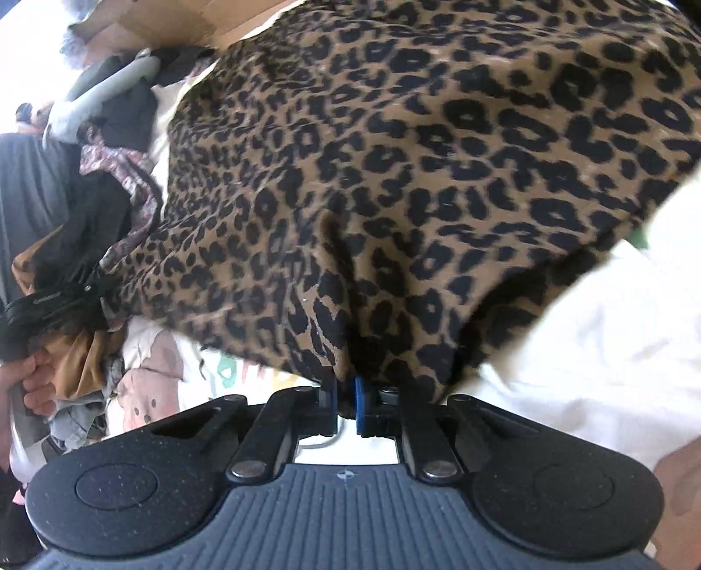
1. Work out how far point (535,163) is from the pink animal at (148,386).
Approximately 416 mm.
2. depth check: the pink animal at (148,386) vs point (535,163), which is farther
The pink animal at (148,386).
3. Compare point (274,31) with point (570,95): which one is closer to the camera?
Point (570,95).
4. Say the depth of point (534,197).
Approximately 142 mm.
